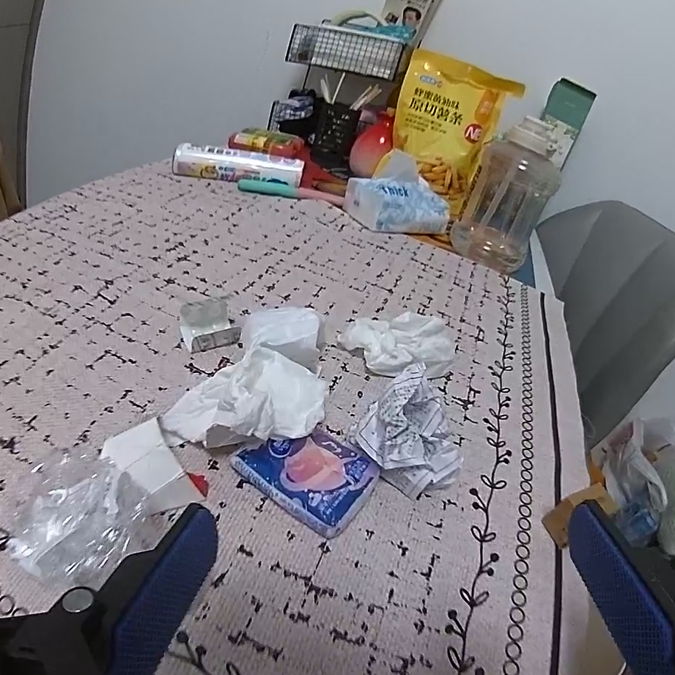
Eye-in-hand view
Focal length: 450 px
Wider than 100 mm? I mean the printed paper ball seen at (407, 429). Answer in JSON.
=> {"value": false}
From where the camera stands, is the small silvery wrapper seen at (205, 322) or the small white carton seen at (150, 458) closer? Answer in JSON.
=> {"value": "small white carton"}
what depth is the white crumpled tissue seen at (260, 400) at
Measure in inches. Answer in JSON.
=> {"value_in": 8.8}
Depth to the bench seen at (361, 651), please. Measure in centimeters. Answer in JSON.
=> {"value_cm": 19.1}
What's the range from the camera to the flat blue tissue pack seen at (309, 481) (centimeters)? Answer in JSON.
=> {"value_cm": 23.5}
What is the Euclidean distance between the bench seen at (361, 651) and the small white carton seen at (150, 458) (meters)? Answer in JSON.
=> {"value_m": 0.143}
